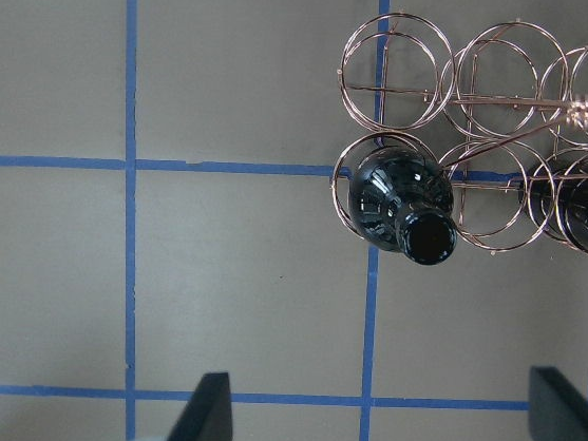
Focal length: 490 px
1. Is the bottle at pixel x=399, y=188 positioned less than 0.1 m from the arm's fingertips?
No
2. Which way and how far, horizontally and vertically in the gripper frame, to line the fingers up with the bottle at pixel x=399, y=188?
0.026 m right; 0.047 m up
